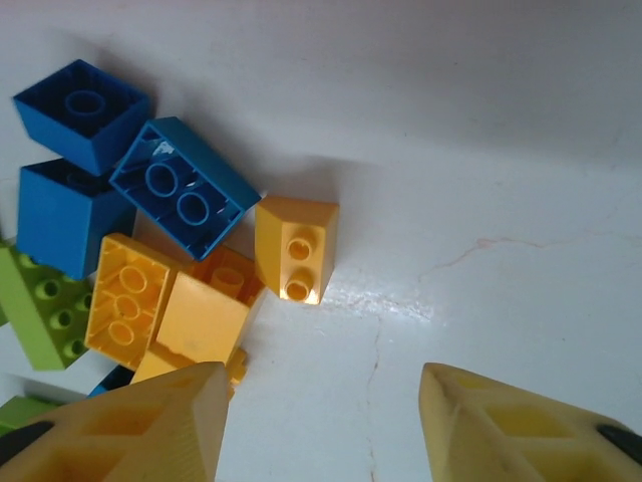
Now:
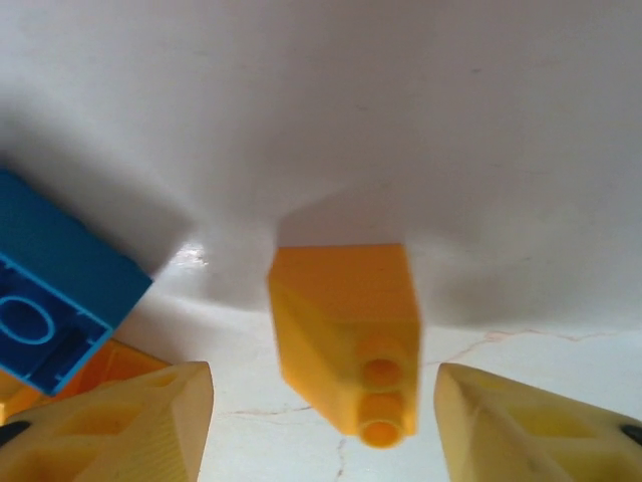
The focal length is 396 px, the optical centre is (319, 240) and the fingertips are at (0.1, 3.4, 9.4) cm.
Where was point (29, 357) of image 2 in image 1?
[191, 235]
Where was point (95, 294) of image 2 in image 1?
[234, 192]
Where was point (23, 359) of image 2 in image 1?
[188, 236]
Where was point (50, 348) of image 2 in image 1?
[203, 229]
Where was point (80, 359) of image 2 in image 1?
[221, 234]
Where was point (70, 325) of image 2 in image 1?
[219, 211]
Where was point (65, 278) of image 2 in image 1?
[220, 181]
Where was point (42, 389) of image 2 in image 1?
[194, 256]
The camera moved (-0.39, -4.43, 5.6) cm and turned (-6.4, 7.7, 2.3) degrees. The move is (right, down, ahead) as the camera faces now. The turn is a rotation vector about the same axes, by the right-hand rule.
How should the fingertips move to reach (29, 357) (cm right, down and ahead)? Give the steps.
Match in image 1: (191, 235)
Lens distortion: small
With the camera's turn undone = (191, 235) rotated by (6.4, -7.7, -2.3) degrees = (127, 196)
Parallax in y = 196 − 357 = -161 px
Pixels from centre = 196 − 240 = -44 px
Depth = (focal length × move down − pixels from centre × move ahead) ÷ parallax = (396 × (-4.43) − (-44) × 5.6) ÷ (-161) = (-1754.28 − (-246.4)) ÷ (-161) = -1507.88 ÷ (-161) = 9.4 cm
Right of the camera = (x − centre x) × depth ÷ focal length = (29 − 319) × 9.4 ÷ 396 = -6.9 cm
Down from the camera = (y − centre y) × depth ÷ focal length = (357 − 240) × 9.4 ÷ 396 = 2.8 cm
Offset = (right, down, depth) − fingertips = (-6.9, 2.8, 9.4) − (0.1, 3.4, 9.4) = (-7.0, -0.6, 0.0) cm
Between the fingers? no
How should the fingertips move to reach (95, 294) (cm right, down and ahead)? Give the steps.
Match in image 1: (234, 192)
Lens distortion: small
With the camera's turn undone = (234, 192) rotated by (6.4, -7.7, -2.3) degrees = (171, 148)
Parallax in y = 148 − 294 = -146 px
Pixels from centre = 148 − 240 = -92 px
Depth = (focal length × move down − pixels from centre × move ahead) ÷ parallax = (396 × (-4.43) − (-92) × 5.6) ÷ (-146) = (-1754.28 − (-515.2)) ÷ (-146) = -1239.08 ÷ (-146) = 8.5 cm
Right of the camera = (x − centre x) × depth ÷ focal length = (95 − 319) × 8.5 ÷ 396 = -4.8 cm
Down from the camera = (y − centre y) × depth ÷ focal length = (294 − 240) × 8.5 ÷ 396 = 1.2 cm
Offset = (right, down, depth) − fingertips = (-4.8, 1.2, 8.5) − (0.1, 3.4, 9.4) = (-4.9, -2.2, -0.9) cm
Between the fingers? no
